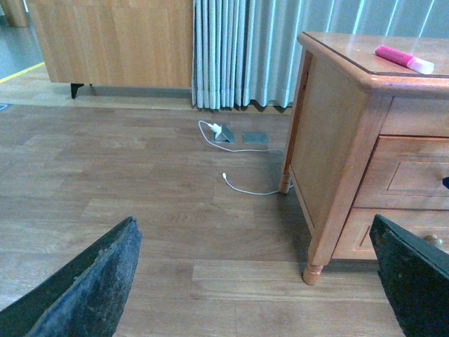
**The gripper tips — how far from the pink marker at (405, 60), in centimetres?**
44.6cm

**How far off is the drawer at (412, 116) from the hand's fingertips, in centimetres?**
42.9cm

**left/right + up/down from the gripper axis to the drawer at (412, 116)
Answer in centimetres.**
27.3cm to the right, then 6.5cm down

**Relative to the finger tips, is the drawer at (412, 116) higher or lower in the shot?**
higher

